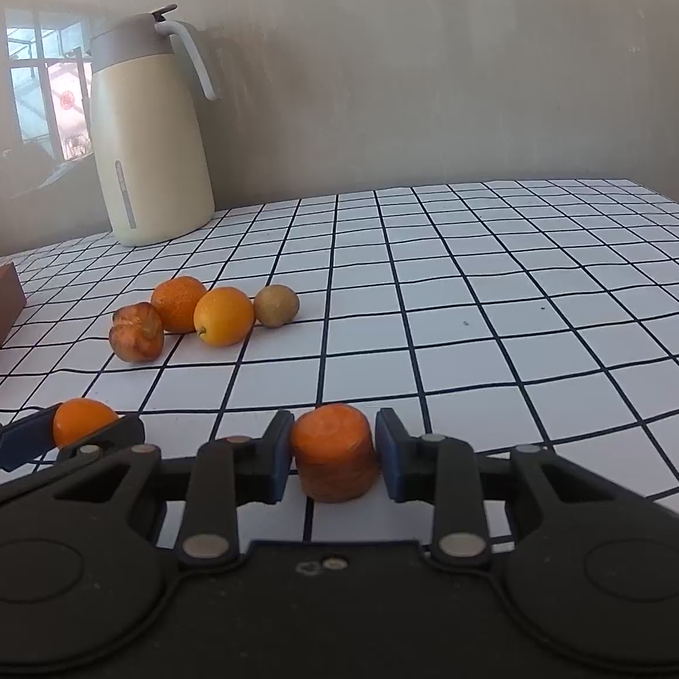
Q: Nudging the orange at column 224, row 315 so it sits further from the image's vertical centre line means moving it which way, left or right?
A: left
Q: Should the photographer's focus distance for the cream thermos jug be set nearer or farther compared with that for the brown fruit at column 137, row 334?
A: farther
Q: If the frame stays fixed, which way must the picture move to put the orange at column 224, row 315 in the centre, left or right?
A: right
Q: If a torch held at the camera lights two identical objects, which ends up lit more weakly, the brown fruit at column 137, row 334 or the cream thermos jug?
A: the cream thermos jug
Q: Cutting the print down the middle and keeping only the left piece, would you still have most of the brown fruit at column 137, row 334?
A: yes
